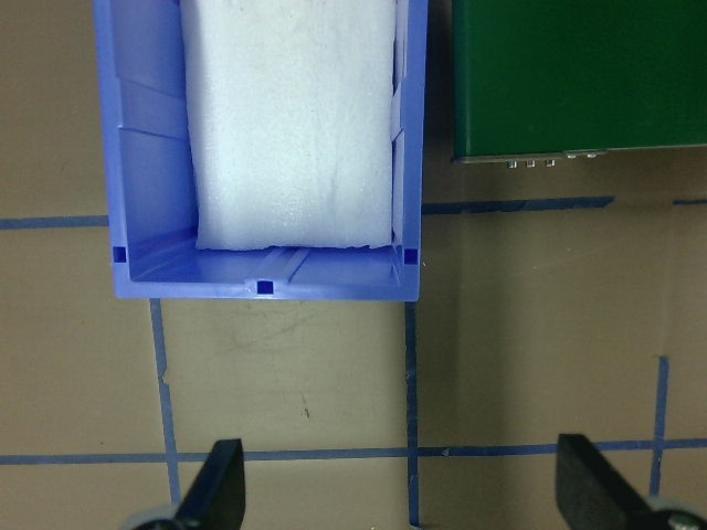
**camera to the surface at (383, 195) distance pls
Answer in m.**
0.428 m.

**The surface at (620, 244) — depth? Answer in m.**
0.465 m.

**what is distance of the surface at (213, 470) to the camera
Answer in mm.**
126 mm.

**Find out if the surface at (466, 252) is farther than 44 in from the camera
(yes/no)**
No.

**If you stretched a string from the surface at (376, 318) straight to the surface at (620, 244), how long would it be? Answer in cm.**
23.2 cm.

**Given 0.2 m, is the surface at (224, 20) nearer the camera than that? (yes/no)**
No.

